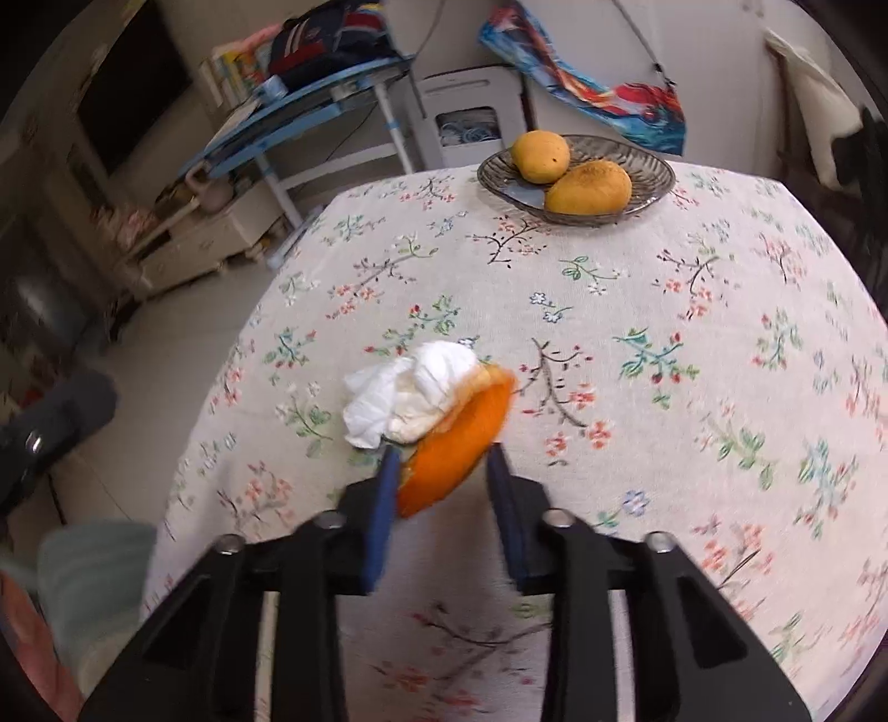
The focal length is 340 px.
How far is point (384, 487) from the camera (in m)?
0.092
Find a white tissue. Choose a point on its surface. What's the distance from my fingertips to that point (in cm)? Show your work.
Where the fingertips would meet: at (447, 467), depth ≈ 12.9 cm
White tissue: at (402, 397), depth ≈ 13.0 cm
Forward = object depth - fingertip depth = 13.0 - 12.9 = 0.1 cm
Right of the fingertips ≈ -1.7 cm
Down from the fingertips ≈ -2.7 cm
Distance = √(forward² + right² + down²) = √(0.1² + (-1.7)² + (-2.7)²) = 3.2 cm
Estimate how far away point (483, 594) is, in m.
0.096
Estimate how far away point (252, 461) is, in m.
0.150
